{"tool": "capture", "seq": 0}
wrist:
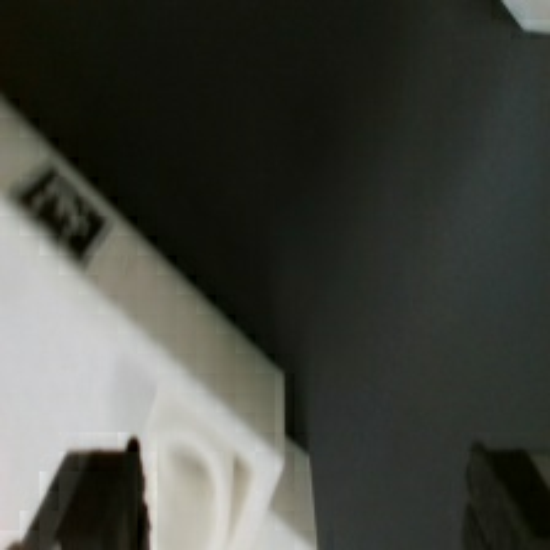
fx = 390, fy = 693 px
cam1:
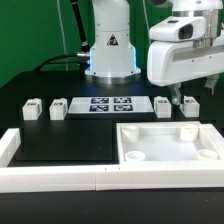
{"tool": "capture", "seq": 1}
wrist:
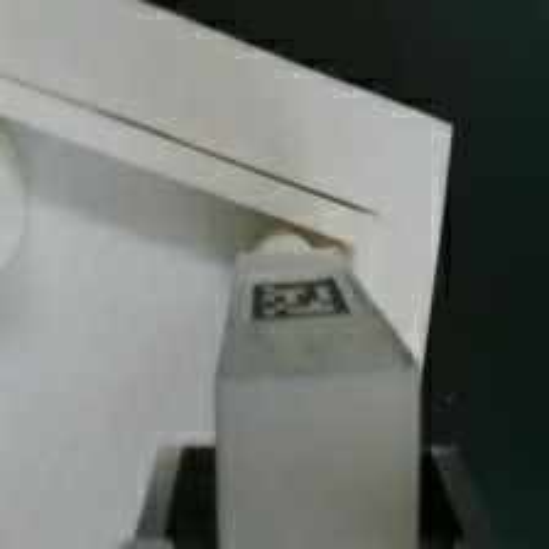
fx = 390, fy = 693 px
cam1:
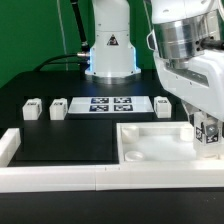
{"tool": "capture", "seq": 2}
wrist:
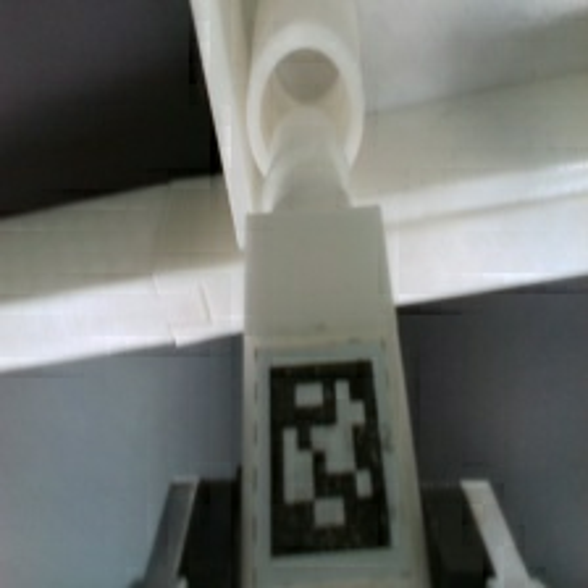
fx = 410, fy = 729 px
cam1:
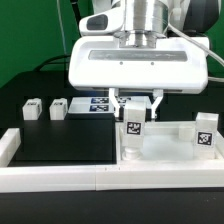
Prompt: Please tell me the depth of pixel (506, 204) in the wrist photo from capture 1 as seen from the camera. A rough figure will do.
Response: 15 cm

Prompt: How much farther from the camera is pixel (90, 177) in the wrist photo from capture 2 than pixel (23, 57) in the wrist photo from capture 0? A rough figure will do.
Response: 3 cm

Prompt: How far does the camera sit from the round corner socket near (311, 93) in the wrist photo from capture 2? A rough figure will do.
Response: 13 cm

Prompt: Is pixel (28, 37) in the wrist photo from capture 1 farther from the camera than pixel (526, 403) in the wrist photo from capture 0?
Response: No

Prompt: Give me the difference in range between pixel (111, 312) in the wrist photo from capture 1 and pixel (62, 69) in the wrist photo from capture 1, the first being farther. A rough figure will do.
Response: 3 cm

